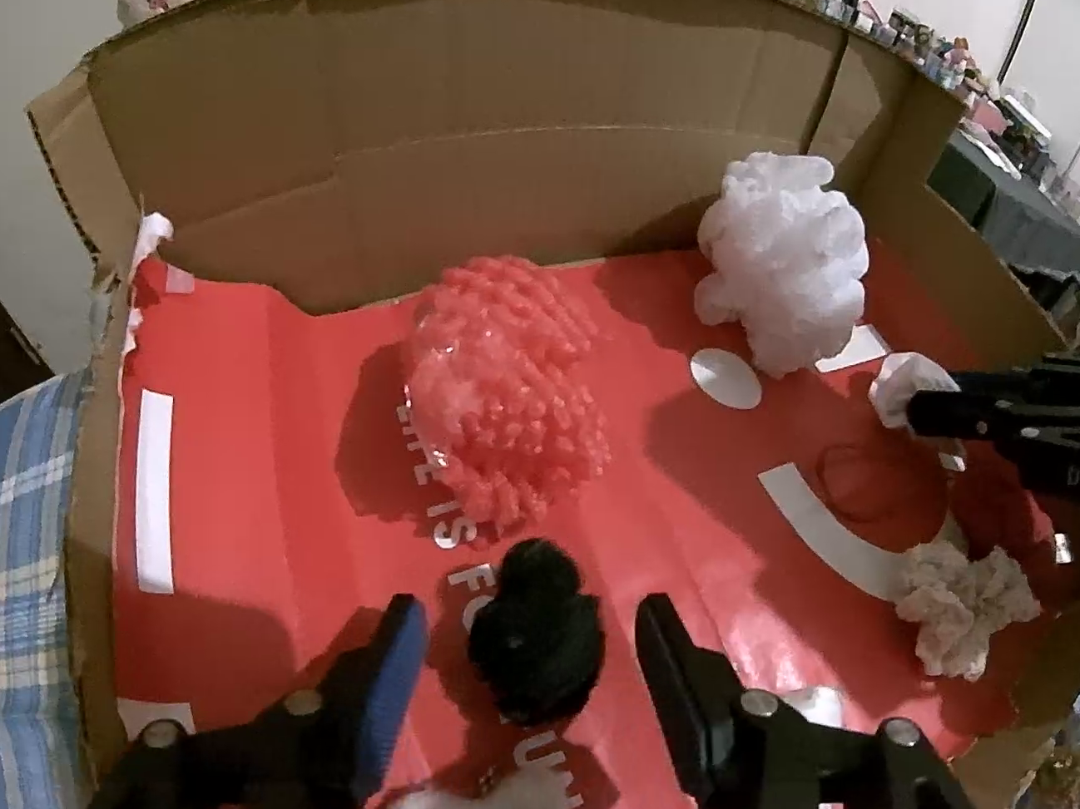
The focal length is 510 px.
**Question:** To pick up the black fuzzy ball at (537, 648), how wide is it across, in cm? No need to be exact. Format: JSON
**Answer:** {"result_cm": 3}

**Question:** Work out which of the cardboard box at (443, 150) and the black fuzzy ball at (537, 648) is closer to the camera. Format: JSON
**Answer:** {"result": "black fuzzy ball"}

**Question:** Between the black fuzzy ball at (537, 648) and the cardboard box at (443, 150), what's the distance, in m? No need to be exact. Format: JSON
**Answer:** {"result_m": 0.16}

